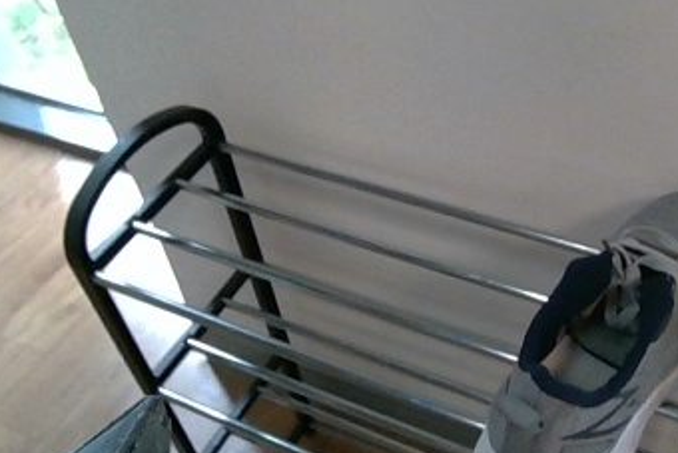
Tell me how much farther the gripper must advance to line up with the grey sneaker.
28.5 cm from the fingertips.
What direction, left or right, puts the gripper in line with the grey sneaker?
Confirmed: right.
